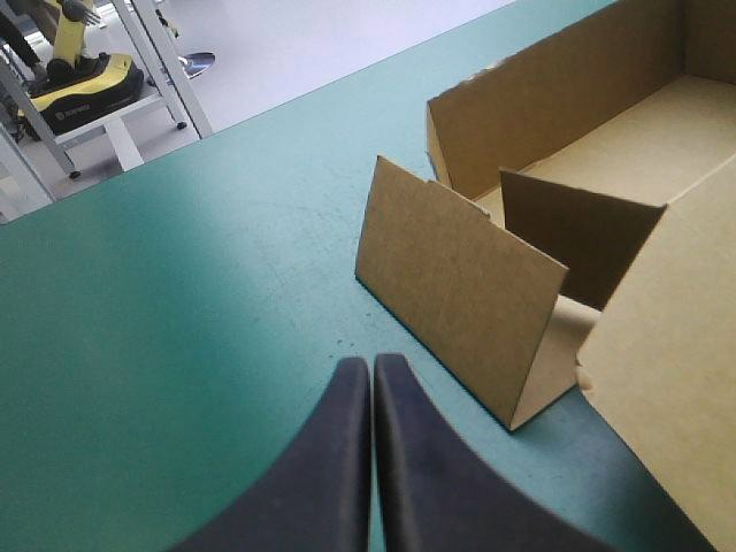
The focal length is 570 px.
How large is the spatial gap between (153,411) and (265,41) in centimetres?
315.2

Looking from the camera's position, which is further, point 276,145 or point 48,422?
point 276,145

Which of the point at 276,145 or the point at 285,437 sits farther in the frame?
the point at 276,145

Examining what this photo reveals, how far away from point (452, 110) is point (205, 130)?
161.5 centimetres

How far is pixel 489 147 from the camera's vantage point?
495 millimetres

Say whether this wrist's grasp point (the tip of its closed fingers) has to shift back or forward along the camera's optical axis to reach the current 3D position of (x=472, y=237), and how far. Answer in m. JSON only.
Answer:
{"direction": "forward", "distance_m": 0.233}

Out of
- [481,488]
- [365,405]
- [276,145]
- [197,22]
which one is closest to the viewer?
[481,488]

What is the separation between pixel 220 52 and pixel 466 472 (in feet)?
11.572

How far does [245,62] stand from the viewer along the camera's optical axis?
308.8 cm

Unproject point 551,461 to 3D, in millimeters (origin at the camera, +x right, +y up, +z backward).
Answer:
(105, -121, -322)

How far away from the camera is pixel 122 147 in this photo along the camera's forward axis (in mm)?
2317

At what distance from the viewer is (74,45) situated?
2.890m

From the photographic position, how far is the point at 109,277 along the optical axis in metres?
0.565

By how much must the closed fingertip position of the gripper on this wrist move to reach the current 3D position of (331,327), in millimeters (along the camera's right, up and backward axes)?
(-27, -31, -322)

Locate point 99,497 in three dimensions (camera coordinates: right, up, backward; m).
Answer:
(-0.171, -0.162, -0.373)

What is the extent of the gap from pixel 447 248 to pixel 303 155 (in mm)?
335

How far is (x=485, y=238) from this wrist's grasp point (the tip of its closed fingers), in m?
0.237

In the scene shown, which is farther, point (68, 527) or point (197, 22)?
point (197, 22)

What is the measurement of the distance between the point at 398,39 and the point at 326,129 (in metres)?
2.311

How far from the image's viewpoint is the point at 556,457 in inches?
12.76

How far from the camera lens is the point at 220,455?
376 millimetres

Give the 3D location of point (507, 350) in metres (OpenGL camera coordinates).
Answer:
(0.085, -0.061, -0.338)

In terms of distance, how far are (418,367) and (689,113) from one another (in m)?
0.357

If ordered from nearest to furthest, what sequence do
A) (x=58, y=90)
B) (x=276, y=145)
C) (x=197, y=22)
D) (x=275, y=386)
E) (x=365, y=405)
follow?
1. (x=365, y=405)
2. (x=275, y=386)
3. (x=276, y=145)
4. (x=58, y=90)
5. (x=197, y=22)

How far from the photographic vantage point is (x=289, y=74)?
9.243ft

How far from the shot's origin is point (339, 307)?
0.456 meters

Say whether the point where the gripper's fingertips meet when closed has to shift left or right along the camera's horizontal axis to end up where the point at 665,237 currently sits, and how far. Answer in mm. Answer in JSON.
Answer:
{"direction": "right", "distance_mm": 109}
